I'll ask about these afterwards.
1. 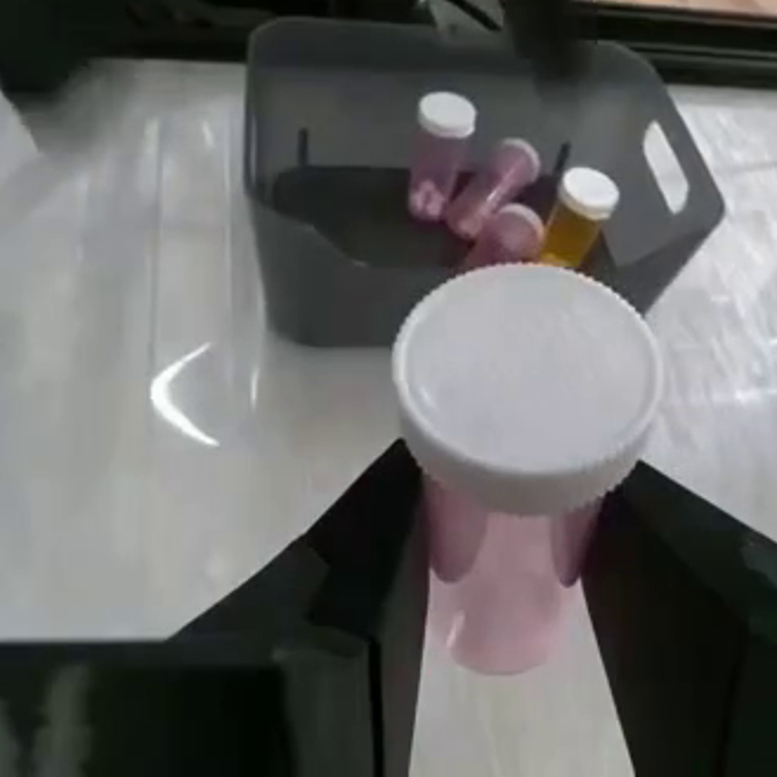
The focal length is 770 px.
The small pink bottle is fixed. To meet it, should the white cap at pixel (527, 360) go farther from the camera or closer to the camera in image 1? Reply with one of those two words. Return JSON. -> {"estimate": "farther"}
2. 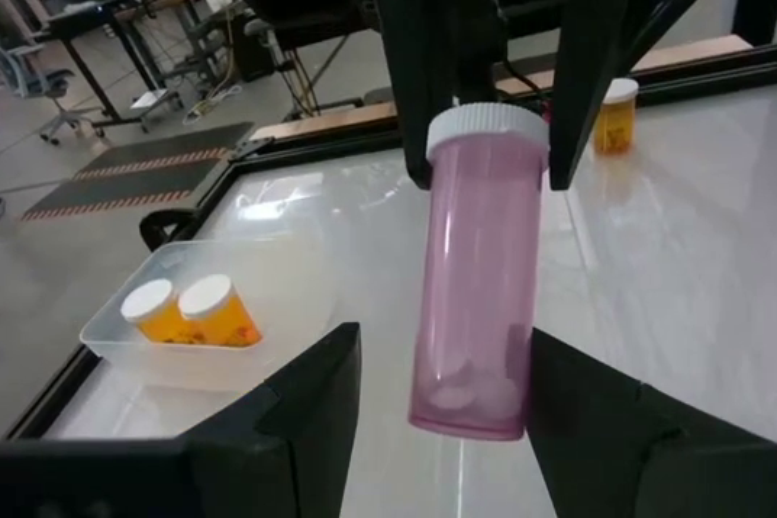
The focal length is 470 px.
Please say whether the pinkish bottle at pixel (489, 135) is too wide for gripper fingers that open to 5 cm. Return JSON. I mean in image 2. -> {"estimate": false}
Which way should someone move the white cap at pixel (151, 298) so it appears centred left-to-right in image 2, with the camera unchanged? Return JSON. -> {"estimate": "right"}
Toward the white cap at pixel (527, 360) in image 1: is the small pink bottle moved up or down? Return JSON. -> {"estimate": "down"}
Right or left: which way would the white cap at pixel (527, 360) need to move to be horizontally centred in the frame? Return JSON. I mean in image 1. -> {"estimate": "left"}
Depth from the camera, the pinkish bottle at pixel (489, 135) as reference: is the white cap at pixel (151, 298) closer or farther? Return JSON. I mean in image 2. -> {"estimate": "farther"}
